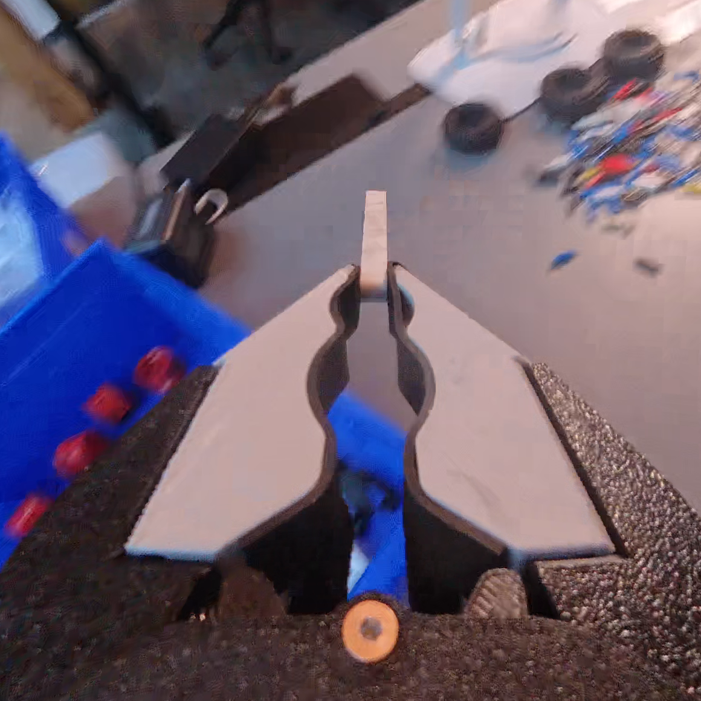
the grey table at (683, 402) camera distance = 10.4 inches.
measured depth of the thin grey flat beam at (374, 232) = 5.8 inches.
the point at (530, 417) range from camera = 3.3 inches.
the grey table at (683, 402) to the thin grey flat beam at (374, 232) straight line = 8.9 inches.
